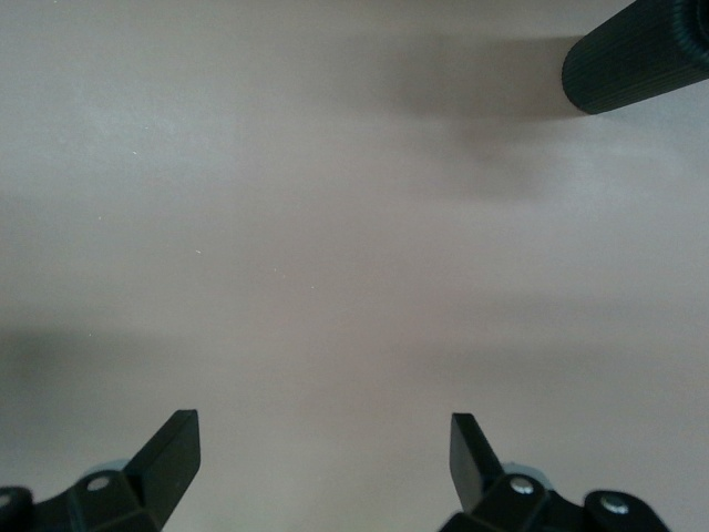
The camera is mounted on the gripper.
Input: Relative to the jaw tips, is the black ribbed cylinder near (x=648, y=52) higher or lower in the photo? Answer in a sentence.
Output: In the photo, the black ribbed cylinder near (x=648, y=52) appears higher than the jaw tips.
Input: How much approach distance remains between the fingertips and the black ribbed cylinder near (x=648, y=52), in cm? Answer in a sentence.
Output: In the pointing direction, the distance still to close between the jaws and the black ribbed cylinder near (x=648, y=52) is 23.2cm.
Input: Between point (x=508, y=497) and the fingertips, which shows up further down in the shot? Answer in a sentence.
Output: In the shot, point (x=508, y=497) appears further down.
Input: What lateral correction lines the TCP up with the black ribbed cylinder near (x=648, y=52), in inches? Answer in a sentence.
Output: To be in line with the black ribbed cylinder near (x=648, y=52), the fingertips should slide 10.5in to the right.
